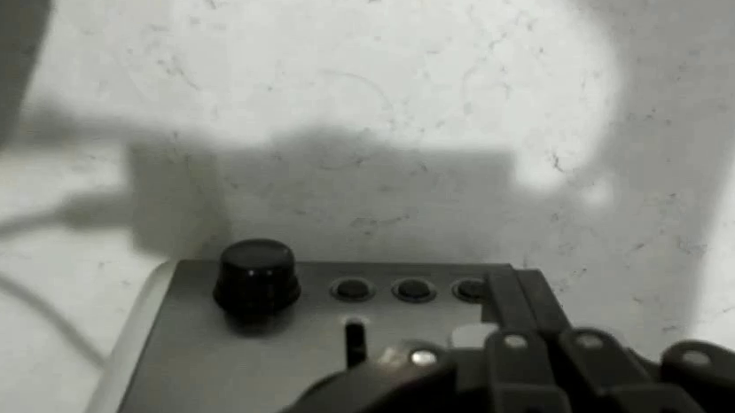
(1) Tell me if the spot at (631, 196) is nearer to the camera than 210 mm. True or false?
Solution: false
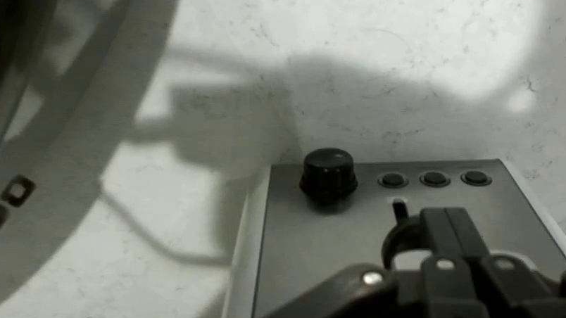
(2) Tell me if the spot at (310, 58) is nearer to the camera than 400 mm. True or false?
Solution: true
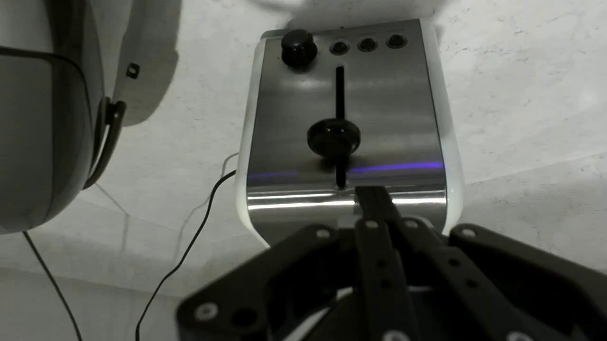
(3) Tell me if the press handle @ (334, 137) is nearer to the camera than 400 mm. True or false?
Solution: true
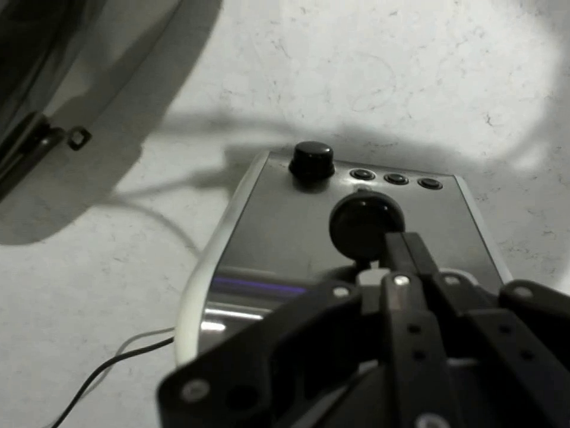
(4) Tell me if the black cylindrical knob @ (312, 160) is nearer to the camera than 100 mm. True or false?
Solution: false
